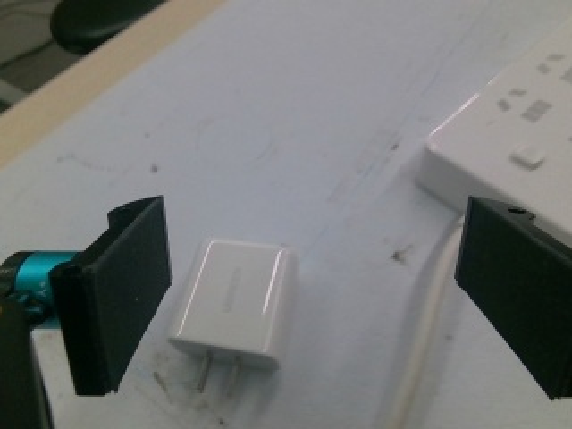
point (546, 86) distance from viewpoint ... 22 centimeters
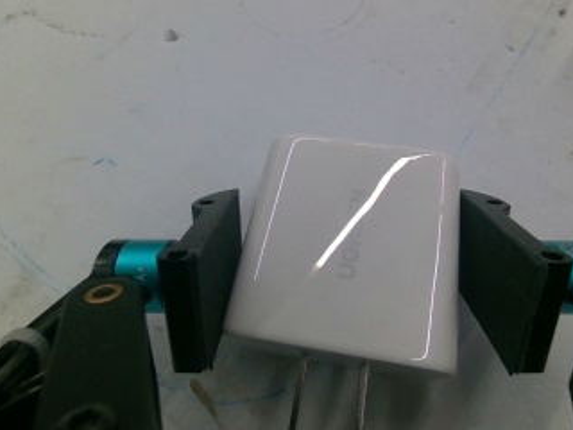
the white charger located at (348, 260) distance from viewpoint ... 8 centimeters
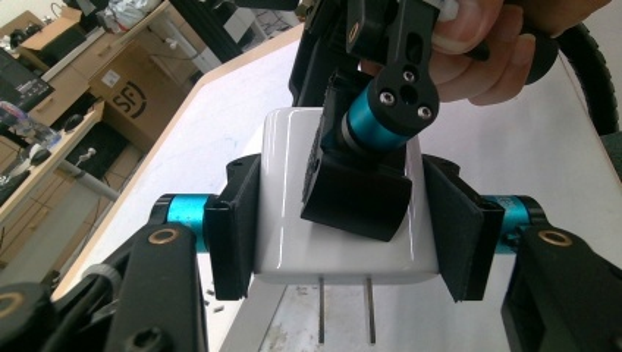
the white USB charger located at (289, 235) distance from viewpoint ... 9 centimeters
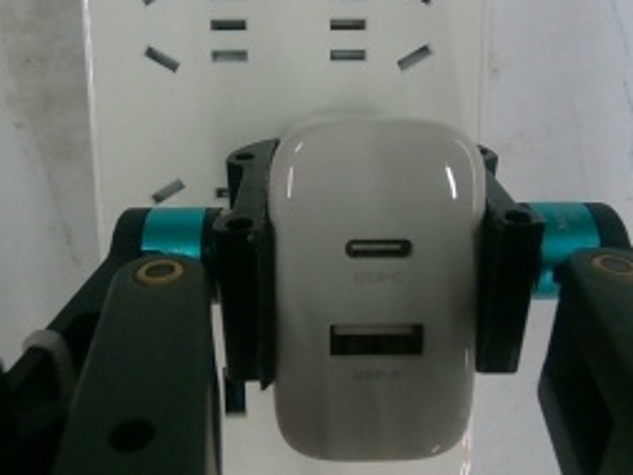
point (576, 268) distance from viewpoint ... 8 centimeters
